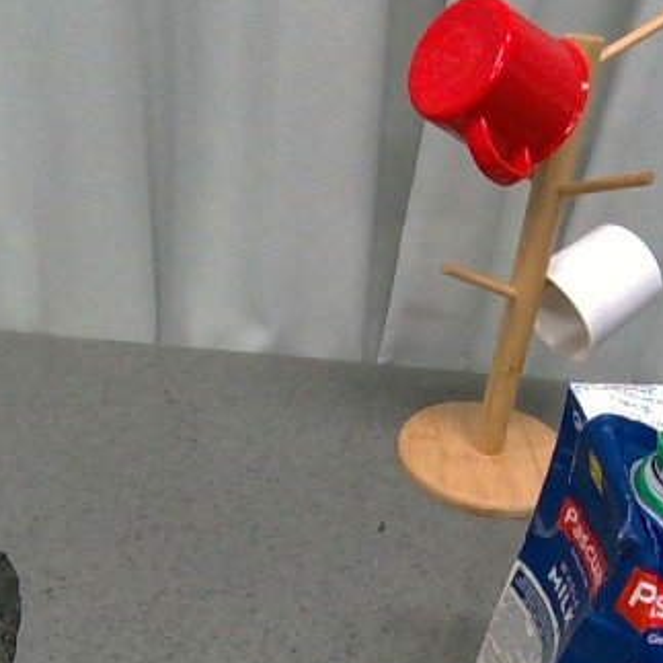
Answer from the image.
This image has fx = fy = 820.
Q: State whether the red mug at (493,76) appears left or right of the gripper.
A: Right
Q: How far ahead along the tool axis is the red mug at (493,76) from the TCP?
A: 35.5 cm
